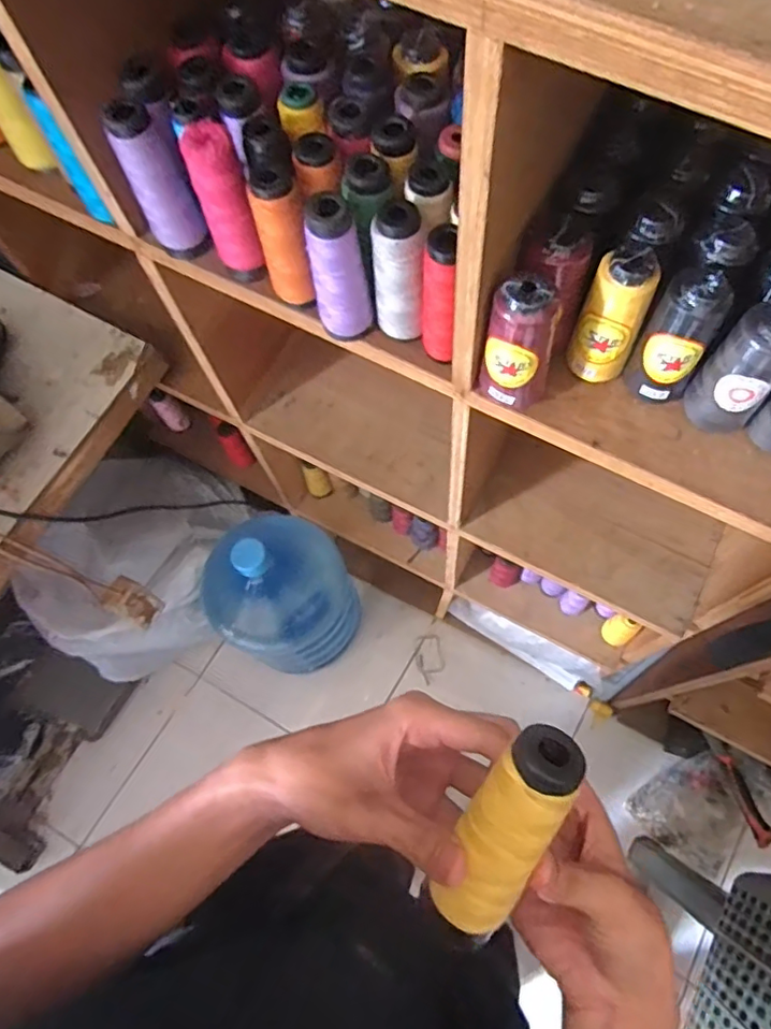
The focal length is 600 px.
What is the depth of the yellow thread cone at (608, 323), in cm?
45.6
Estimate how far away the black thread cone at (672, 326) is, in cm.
44.9
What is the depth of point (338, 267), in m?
0.450
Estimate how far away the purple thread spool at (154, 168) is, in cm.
49.4
